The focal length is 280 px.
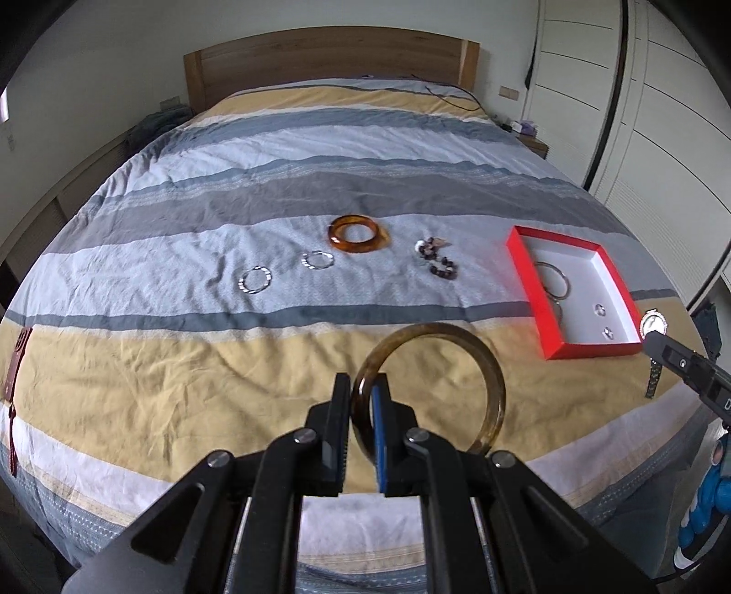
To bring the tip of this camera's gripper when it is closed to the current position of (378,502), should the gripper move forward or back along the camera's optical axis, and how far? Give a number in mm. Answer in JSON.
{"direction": "forward", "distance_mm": 48}

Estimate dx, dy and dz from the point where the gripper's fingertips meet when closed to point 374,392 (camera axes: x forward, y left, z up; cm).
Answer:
(-2.6, -0.5, 0.2)

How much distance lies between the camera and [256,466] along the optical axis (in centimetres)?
6.4

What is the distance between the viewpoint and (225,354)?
259 mm

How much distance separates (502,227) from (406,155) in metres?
0.33

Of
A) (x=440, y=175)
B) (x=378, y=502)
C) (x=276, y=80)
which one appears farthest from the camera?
(x=276, y=80)

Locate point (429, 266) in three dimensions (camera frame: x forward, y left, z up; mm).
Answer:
(355, -88, 53)

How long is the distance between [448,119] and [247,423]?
4.255 ft

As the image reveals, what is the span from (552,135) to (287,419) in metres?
2.09

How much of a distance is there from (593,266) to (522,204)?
0.19m

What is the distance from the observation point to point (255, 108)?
1.01 metres

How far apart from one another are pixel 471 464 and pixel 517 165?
0.89m

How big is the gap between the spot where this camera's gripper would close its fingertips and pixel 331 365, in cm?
13.0

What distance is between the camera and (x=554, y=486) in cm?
17.0

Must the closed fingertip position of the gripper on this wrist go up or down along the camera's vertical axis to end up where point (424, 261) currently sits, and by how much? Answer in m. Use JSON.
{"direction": "up", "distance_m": 0.096}

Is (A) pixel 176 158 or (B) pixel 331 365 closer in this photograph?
(B) pixel 331 365

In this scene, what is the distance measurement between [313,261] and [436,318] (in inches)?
6.54

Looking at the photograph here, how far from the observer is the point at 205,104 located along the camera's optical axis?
1.23m

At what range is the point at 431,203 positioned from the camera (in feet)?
1.47

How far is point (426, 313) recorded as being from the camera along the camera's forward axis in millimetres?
305

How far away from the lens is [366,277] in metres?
0.33

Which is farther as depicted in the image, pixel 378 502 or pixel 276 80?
pixel 276 80

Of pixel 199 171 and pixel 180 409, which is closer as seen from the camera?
pixel 180 409

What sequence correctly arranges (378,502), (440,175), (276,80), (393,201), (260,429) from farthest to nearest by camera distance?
(276,80) → (440,175) → (393,201) → (260,429) → (378,502)

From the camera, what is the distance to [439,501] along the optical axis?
4.9 cm

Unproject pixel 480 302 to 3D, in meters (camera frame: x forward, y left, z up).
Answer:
(0.319, -0.144, 0.006)

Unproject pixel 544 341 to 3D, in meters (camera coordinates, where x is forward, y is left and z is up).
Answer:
(0.274, -0.212, -0.039)
